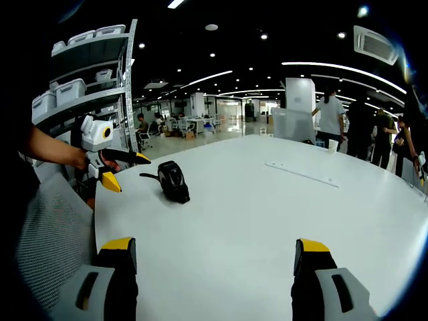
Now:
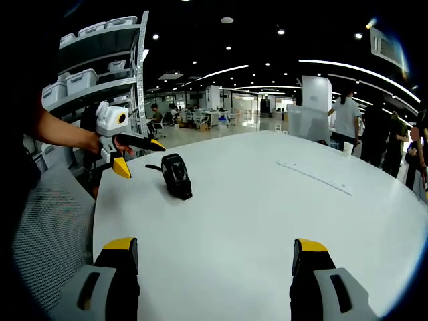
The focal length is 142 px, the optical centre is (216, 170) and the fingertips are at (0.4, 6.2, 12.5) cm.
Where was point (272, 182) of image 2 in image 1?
[263, 182]
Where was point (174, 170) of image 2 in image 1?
[172, 176]
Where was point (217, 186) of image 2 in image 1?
[212, 190]
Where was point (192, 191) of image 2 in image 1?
[189, 195]
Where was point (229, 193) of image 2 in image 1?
[223, 195]
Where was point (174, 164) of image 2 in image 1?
[171, 171]
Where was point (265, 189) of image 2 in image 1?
[257, 189]
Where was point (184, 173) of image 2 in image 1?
[181, 178]
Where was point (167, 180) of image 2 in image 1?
[164, 187]
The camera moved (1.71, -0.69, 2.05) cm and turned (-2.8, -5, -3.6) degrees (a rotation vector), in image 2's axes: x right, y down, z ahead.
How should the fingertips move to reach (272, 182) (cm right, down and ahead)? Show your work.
Match in image 1: (263, 182)
Lens distortion: small
Without the rotation = (263, 182) rotated by (2.8, 5, 3.6) degrees = (276, 179)
Parallax in x = 276 - 272 = 4 px, too small to triangulate
Depth by eye: about 35.0 cm
Right of the camera: about 14.8 cm
Down from the camera: about 3.1 cm
Offset = (right, down, depth) - fingertips = (14.8, 3.1, 35.0) - (0.4, 6.2, 12.5) = (14.4, -3.1, 22.5) cm
Is that point where the fingertips would close? no
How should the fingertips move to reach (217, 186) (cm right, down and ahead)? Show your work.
Match in image 1: (212, 190)
Lens distortion: small
Without the rotation = (212, 190) rotated by (2.8, 5, 3.6) degrees = (223, 183)
Parallax in x = 223 - 217 = 6 px, too small to triangulate
Depth by eye: about 34.1 cm
Right of the camera: about 0.2 cm
Down from the camera: about 4.0 cm
Offset = (right, down, depth) - fingertips = (0.2, 4.0, 34.1) - (0.4, 6.2, 12.5) = (-0.2, -2.2, 21.6) cm
Is that point where the fingertips would close? no
